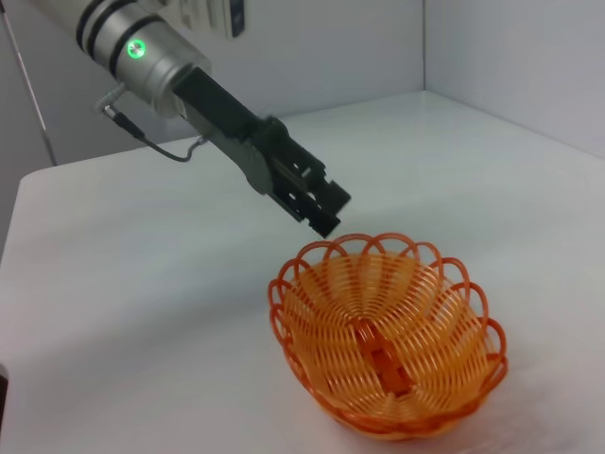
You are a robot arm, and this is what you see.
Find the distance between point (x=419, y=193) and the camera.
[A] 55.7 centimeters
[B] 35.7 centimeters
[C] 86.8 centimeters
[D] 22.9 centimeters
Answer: A
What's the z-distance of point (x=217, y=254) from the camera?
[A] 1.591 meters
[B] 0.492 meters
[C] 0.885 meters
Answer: B
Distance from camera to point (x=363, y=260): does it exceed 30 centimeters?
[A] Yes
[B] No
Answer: A
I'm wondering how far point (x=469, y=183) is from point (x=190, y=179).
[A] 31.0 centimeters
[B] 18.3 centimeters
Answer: A
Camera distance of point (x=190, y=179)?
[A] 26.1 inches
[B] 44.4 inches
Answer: A
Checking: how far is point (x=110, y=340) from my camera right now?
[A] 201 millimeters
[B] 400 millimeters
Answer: B
